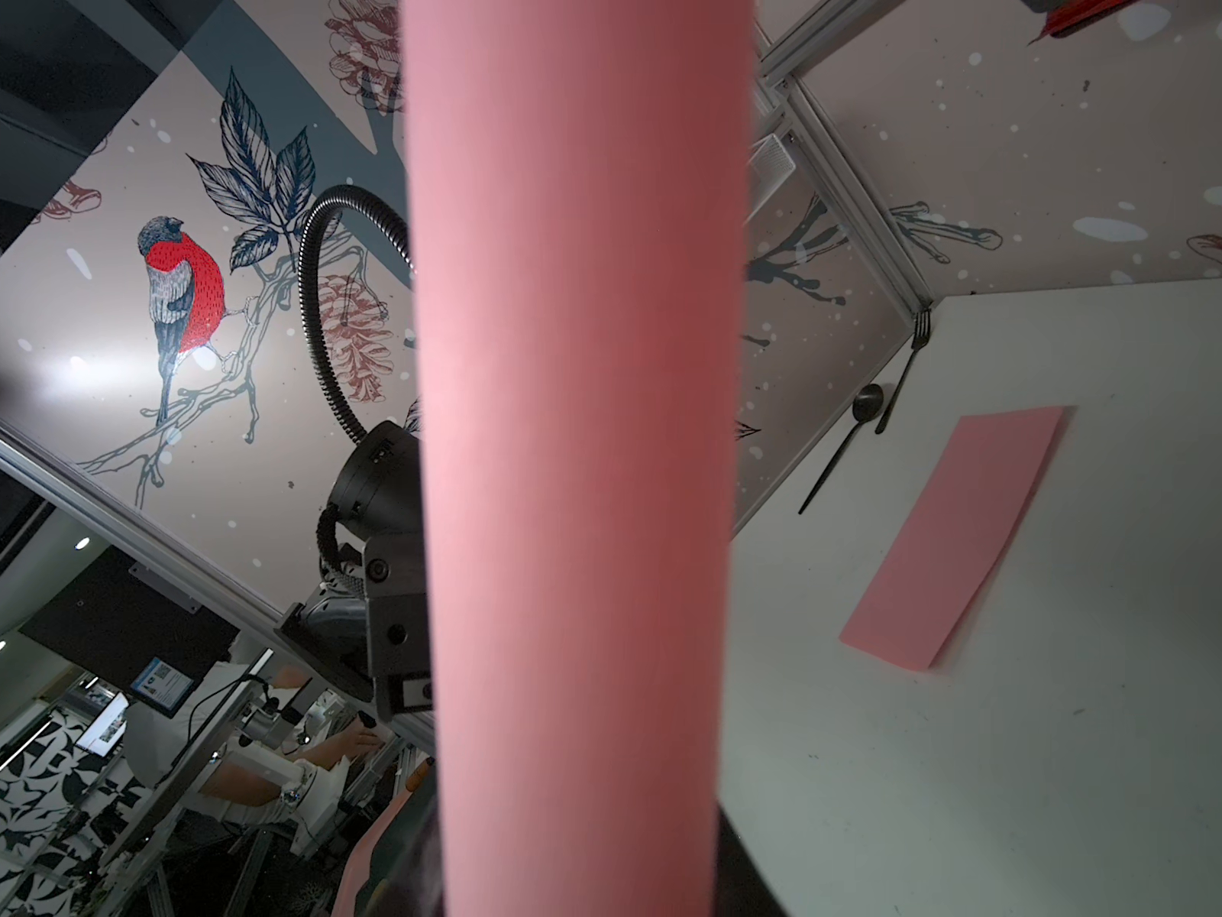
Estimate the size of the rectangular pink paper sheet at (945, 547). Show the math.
Physical size ≈ 30.1 cm
Endpoints: (884, 659), (1022, 410)
Size in the image = √((1022 - 884)² + (659 - 410)²) = 285 px
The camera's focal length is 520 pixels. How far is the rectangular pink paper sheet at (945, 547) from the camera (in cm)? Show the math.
Depth = focal length · physical size / size in the image = 520 · 30.1 / 285 = 54.9 cm
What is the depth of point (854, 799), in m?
0.444
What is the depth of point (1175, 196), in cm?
51.1
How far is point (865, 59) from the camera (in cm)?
63.9
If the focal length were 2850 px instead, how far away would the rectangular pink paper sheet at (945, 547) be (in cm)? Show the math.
Depth = focal length · physical size / size in the image = 2850 · 30.1 / 285 = 301.0 cm
